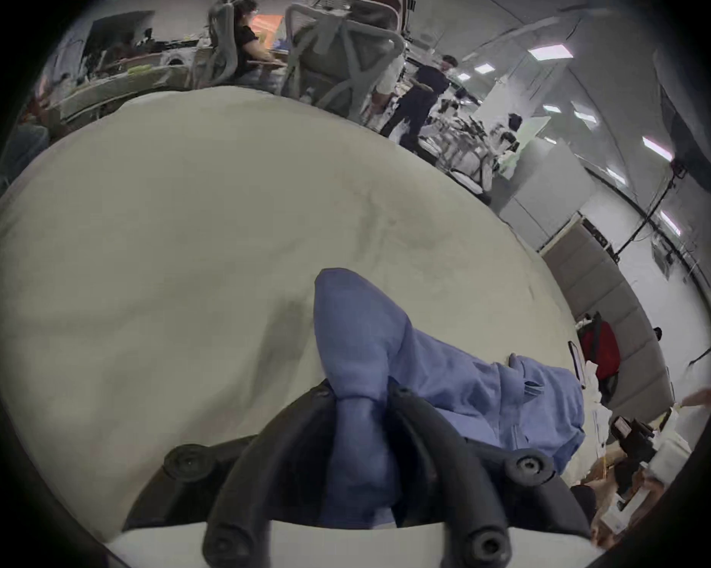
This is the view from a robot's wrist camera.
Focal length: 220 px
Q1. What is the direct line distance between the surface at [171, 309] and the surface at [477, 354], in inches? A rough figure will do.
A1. 12

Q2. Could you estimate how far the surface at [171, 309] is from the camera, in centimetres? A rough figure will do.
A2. 11

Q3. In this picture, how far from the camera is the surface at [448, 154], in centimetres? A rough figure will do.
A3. 305

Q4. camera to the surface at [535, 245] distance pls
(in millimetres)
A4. 2602

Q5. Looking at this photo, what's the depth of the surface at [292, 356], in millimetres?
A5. 135

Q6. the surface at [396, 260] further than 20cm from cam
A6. Yes

